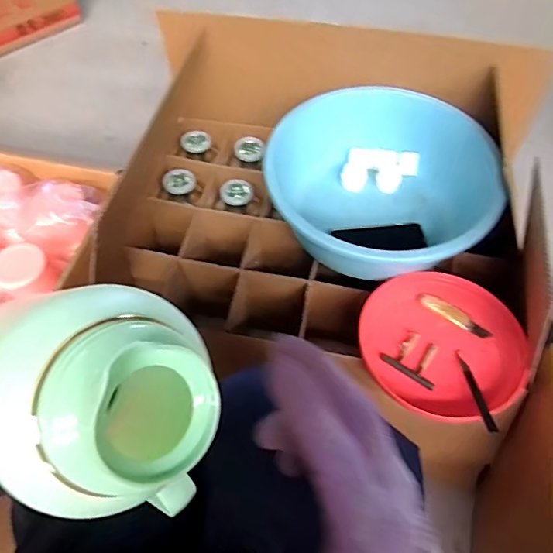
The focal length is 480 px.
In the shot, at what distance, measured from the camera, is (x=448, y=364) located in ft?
2.313

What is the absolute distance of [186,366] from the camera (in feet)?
0.764

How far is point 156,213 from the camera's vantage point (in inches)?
35.29

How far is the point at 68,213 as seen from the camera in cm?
76.2

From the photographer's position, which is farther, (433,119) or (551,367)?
(433,119)

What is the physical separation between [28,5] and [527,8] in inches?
63.17

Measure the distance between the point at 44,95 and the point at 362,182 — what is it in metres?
1.024

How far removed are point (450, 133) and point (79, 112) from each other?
1064 millimetres

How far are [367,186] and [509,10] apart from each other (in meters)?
1.248

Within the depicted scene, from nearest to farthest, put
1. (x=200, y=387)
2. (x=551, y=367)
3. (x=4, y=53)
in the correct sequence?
1. (x=200, y=387)
2. (x=551, y=367)
3. (x=4, y=53)

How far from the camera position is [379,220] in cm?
86.4

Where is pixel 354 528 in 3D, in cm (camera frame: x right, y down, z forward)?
(3.3, 10.6, 20.1)

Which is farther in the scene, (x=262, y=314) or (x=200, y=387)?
(x=262, y=314)

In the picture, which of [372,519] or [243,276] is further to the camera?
[243,276]

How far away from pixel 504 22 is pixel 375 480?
191.1 cm

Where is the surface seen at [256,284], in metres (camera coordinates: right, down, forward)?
(-0.032, 0.013, 0.783)

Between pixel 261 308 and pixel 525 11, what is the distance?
155.4cm

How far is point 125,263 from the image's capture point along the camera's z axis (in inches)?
33.31

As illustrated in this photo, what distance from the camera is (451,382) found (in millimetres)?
681

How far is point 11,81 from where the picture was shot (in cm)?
135.3

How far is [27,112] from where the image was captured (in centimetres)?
135.3

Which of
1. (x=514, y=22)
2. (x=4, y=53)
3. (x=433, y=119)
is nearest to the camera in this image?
(x=433, y=119)

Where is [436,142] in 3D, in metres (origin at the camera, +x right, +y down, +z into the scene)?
(0.286, -0.241, 0.853)
